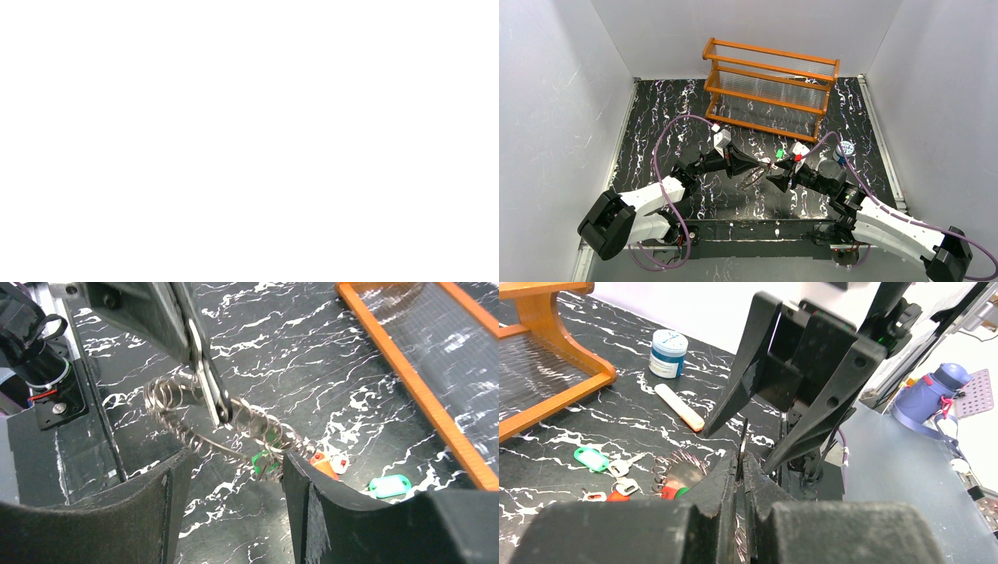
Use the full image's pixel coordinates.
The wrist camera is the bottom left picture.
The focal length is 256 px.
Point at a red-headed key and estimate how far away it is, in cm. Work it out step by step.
Position in the image: (323, 463)
Edge pixels: (313, 455), (337, 474)
Size in pixels = sqrt((337 - 313)^2 + (474 - 455)^2) = 31 px
True size: about 3.5 cm
Distance = focal length * true size / size in pixels = 256 * 3.5 / 31 = 28.9 cm
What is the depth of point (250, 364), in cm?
40.4
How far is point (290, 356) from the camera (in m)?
0.407
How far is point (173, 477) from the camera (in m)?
0.110
